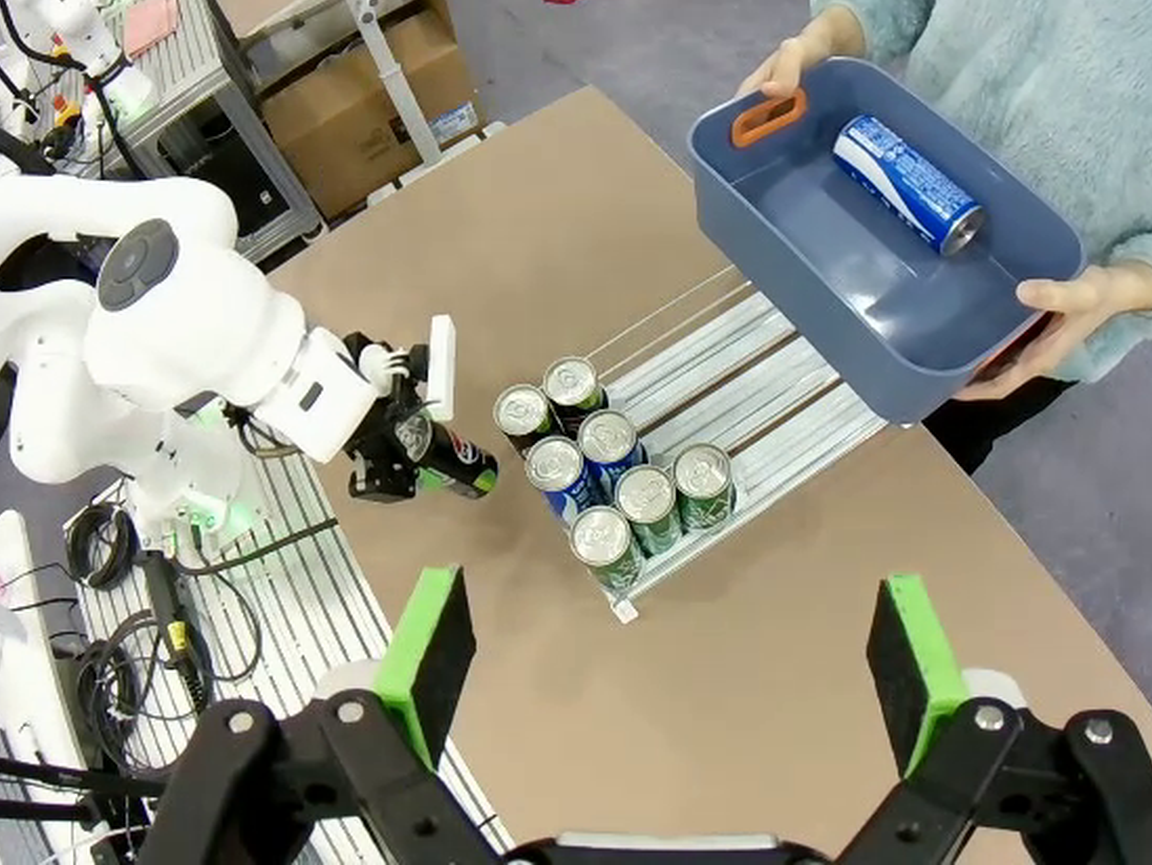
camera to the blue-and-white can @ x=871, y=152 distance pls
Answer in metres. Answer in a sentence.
From where the picture was taken, the blue-and-white can @ x=871, y=152 is about 0.611 metres away.

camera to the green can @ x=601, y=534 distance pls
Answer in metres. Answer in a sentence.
From where the picture was taken, the green can @ x=601, y=534 is about 0.629 metres away.

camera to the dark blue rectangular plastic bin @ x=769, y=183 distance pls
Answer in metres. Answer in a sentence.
From where the picture was taken, the dark blue rectangular plastic bin @ x=769, y=183 is about 0.662 metres away.

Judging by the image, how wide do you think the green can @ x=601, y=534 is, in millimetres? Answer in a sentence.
The estimated width of the green can @ x=601, y=534 is 46 millimetres.

